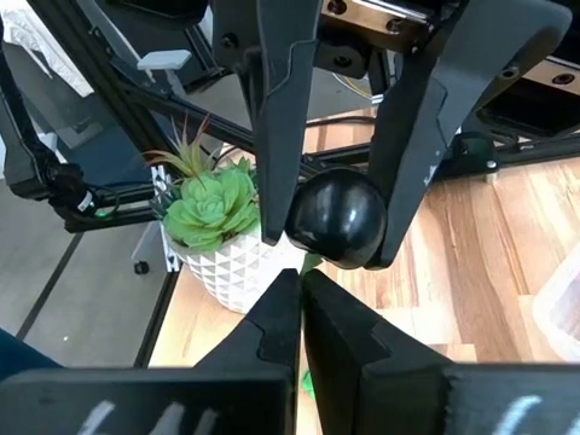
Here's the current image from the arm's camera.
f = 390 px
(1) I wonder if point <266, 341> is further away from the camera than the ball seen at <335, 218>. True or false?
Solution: False.
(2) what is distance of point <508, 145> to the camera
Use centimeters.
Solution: Point <508, 145> sits about 48.5 centimeters away.
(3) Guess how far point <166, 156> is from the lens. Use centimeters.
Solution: I'd estimate 42.7 centimeters.
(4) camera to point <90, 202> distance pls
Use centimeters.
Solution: It's roughly 69.0 centimeters from the lens.
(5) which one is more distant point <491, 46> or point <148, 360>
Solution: The farther one is point <148, 360>.
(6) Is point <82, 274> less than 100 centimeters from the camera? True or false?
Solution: False.
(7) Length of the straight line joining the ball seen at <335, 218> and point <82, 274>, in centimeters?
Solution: I get 224.5 centimeters.
